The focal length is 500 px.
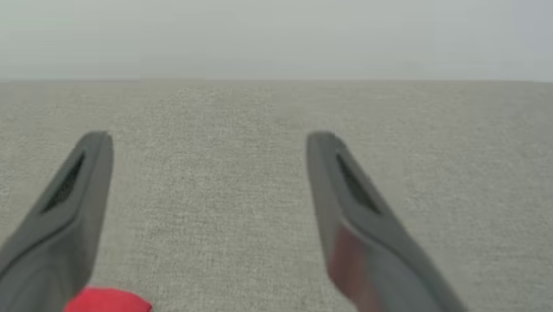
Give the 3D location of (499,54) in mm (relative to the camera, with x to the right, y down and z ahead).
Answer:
(284, -132, 679)

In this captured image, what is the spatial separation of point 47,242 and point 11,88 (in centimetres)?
49.5

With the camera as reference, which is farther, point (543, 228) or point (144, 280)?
point (543, 228)

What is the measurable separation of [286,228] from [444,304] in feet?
0.84

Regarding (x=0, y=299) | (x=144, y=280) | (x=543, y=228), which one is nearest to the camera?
(x=0, y=299)

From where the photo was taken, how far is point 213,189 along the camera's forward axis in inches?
13.99

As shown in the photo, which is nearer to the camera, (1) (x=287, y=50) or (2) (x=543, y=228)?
(2) (x=543, y=228)

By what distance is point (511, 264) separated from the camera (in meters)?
0.32

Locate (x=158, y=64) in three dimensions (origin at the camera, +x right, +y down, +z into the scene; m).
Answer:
(-0.165, -0.128, 0.679)

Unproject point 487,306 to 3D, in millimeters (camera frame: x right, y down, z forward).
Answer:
(113, 81, 294)

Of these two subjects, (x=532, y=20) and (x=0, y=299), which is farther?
(x=532, y=20)

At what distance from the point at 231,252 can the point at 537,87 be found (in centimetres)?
37.5

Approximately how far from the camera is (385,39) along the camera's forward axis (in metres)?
0.66

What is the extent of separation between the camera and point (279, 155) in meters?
0.39

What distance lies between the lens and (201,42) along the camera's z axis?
0.66m

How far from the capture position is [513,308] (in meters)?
0.29

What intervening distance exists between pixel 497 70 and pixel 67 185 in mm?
697

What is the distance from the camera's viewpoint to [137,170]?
37.1cm

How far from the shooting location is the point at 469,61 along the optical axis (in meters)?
0.69

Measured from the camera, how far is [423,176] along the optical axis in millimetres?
380

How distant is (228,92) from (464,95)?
222 mm

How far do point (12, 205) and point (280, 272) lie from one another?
19.3cm

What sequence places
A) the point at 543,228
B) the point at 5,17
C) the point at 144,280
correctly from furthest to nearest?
the point at 5,17, the point at 543,228, the point at 144,280
